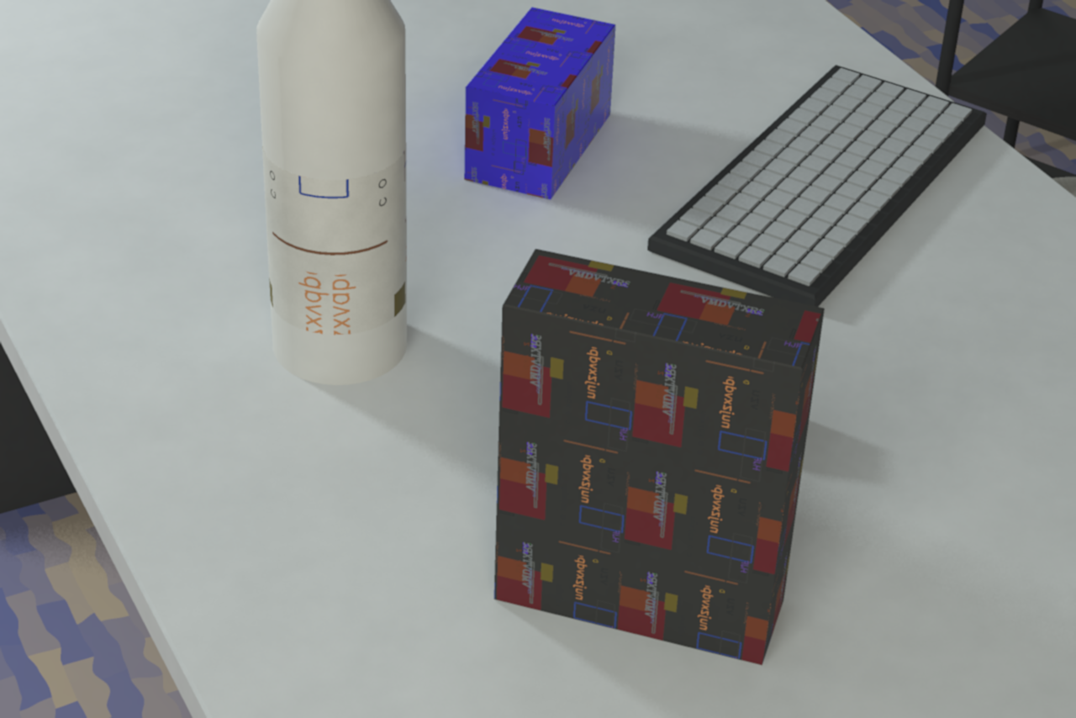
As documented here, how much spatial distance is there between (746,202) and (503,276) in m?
0.189

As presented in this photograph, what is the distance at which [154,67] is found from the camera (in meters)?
1.689

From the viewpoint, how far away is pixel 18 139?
159.7 cm

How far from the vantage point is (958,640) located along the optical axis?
1.204 meters

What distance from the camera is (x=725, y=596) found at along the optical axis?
3.809 ft

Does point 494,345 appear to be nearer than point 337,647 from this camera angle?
No

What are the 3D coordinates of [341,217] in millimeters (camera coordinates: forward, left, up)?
(1295, 119, 86)

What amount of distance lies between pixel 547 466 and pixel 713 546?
0.323 feet

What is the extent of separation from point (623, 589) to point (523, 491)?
81mm

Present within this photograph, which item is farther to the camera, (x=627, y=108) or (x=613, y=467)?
(x=627, y=108)

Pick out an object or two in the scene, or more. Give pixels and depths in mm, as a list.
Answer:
- keyboard (818, 187): 1550 mm

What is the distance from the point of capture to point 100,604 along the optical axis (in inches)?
89.02

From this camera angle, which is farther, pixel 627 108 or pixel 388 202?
pixel 627 108

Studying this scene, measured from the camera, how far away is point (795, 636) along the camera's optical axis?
120.2cm

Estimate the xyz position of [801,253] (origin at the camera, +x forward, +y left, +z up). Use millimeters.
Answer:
(1479, -182, 73)

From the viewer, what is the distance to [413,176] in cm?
157.3

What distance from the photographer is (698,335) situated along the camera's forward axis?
1077mm

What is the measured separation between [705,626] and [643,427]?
0.136m
